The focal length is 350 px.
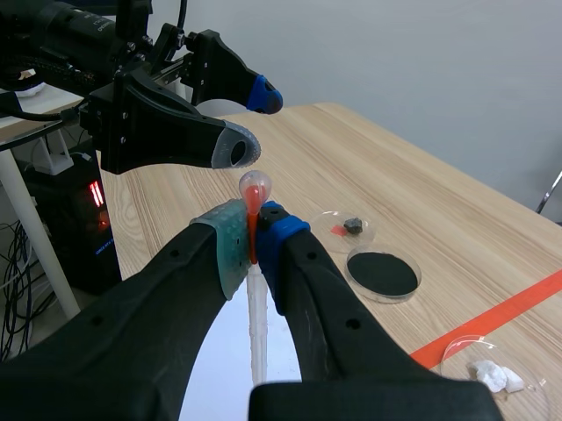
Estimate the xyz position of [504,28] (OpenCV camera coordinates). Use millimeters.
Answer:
(580, -479, 900)

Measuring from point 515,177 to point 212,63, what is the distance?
44.74 inches

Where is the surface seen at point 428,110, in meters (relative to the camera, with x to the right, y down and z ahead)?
(0.453, -0.313, 1.084)

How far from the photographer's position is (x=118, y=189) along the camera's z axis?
545 mm

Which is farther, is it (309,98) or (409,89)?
(309,98)

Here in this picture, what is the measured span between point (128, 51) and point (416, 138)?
1.075 metres

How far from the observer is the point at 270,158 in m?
0.655

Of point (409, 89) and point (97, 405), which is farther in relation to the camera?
point (409, 89)

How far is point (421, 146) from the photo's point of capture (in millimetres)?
1157

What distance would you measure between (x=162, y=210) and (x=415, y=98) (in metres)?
0.895

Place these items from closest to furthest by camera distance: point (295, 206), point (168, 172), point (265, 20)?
point (295, 206), point (168, 172), point (265, 20)

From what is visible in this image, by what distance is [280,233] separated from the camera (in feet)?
0.331

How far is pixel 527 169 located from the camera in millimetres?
1067

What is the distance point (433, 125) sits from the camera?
1.107 m

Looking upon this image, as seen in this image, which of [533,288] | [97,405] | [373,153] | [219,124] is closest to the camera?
[97,405]

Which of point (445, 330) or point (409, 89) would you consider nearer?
point (445, 330)

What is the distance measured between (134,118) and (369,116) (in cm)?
106.8

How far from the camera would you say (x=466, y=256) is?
45.5 cm

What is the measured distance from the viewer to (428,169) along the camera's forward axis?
0.647 meters

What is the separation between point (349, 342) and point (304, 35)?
1.122 metres

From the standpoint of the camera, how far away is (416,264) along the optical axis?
436 millimetres

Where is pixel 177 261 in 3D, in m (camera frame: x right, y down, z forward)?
(-0.027, 0.013, 0.084)

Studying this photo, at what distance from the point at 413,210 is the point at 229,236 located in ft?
1.577
